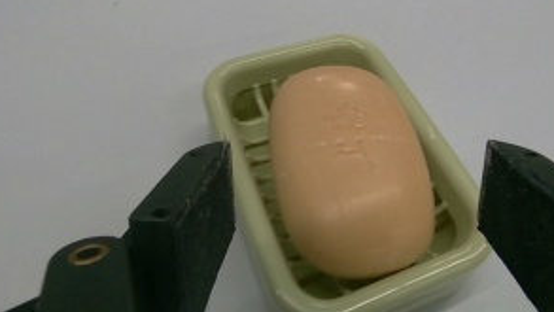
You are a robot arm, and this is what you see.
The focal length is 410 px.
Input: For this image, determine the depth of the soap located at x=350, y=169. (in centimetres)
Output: 14.3 cm
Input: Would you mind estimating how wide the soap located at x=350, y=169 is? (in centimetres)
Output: 5.6 cm
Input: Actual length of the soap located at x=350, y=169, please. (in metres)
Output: 0.085 m
